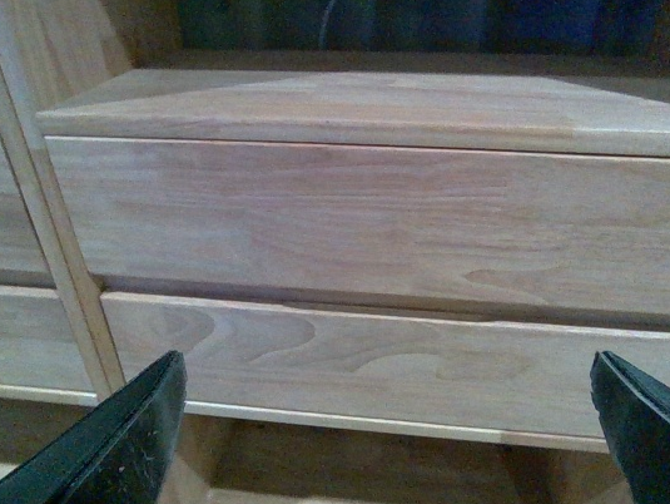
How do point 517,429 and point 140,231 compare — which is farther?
point 517,429

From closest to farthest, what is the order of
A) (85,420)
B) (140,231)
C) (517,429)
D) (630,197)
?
(85,420)
(630,197)
(140,231)
(517,429)

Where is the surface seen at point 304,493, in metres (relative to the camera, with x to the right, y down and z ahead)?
(-0.052, 0.417, 0.853)

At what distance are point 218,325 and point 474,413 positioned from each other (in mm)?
261

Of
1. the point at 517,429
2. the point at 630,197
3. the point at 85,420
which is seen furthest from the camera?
the point at 517,429

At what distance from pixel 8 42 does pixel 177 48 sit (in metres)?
0.295

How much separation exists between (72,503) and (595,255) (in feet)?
1.254

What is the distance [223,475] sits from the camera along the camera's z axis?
2.912 feet

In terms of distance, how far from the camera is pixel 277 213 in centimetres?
38.9

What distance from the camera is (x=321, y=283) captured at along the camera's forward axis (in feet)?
1.383

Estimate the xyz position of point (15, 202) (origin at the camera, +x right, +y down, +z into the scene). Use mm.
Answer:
(-272, -42, 426)

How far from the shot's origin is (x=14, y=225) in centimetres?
43.9

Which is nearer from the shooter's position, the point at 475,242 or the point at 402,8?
the point at 475,242

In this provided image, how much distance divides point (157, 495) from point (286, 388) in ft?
1.387

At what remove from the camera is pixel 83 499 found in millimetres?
68

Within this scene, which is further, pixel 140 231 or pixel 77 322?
pixel 77 322

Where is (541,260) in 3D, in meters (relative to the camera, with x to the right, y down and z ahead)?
(0.158, 0.006, 0.378)

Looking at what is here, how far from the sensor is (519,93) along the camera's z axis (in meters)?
0.414

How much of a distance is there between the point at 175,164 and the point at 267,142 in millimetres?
76

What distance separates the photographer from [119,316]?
482 mm

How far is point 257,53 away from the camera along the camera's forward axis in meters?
0.596

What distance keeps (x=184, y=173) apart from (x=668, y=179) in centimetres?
34.4

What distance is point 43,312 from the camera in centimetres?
49.4
